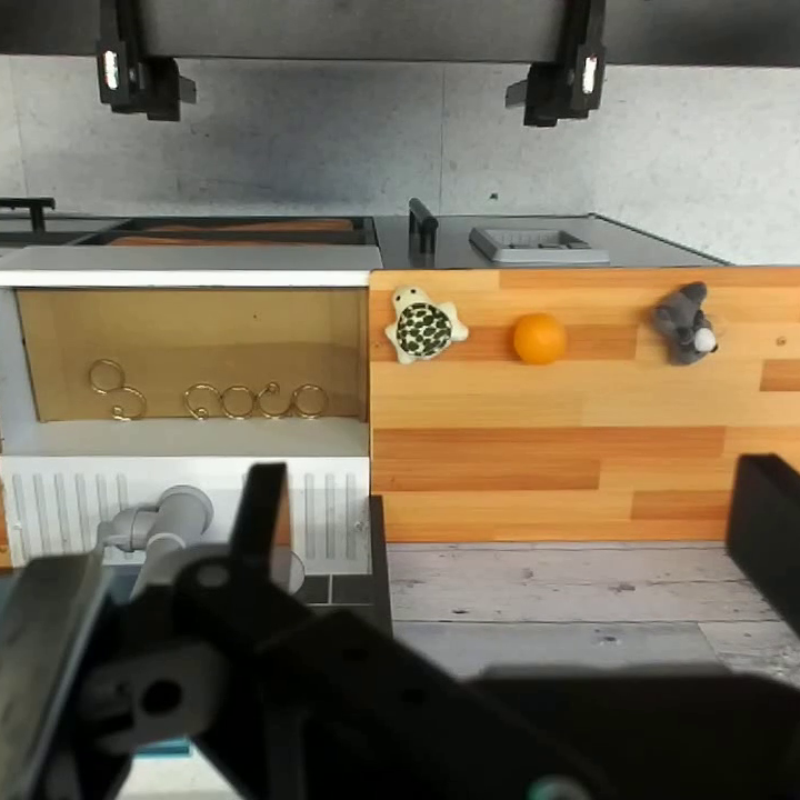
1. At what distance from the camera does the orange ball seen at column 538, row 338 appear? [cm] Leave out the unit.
66.1
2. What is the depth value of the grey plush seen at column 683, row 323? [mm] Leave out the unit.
651
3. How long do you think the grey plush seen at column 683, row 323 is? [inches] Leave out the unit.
2.4
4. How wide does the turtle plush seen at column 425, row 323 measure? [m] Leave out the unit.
0.062
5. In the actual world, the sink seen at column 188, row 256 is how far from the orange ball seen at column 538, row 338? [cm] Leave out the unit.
33.2
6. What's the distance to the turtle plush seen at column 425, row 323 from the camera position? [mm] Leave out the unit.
672
